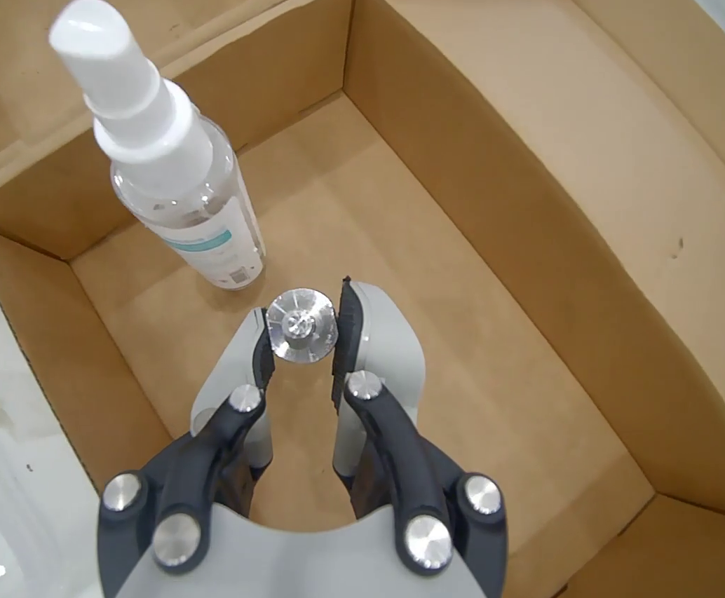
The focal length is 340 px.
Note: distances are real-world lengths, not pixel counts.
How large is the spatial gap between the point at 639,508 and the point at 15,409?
30.2 cm

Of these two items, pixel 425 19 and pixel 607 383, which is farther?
pixel 607 383

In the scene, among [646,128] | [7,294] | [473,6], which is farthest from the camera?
[646,128]

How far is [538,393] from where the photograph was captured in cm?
19.7

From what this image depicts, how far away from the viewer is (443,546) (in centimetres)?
5.6

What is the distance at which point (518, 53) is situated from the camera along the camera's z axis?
179 mm

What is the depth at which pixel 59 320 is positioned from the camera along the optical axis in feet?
0.445

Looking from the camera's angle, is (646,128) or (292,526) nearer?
(292,526)

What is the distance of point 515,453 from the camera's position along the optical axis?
0.618 feet

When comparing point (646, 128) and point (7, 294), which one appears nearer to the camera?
point (7, 294)

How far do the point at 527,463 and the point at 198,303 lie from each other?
0.666 ft

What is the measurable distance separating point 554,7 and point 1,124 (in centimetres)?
38.1

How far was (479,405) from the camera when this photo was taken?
7.51 inches

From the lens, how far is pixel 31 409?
0.318 feet

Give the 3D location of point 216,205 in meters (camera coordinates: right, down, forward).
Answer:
(-0.047, -0.030, 0.104)

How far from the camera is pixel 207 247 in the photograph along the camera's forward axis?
12.1 cm

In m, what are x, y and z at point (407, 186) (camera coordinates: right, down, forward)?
(0.027, -0.068, 0.211)

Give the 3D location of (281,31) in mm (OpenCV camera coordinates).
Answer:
(-38, -127, 154)

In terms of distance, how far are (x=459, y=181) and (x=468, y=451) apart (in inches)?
5.75

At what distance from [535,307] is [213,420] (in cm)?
18.1

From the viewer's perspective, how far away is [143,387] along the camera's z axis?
0.546 feet

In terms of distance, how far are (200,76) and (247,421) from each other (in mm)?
155

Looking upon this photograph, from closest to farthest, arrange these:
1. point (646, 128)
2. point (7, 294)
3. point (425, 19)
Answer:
point (7, 294)
point (425, 19)
point (646, 128)
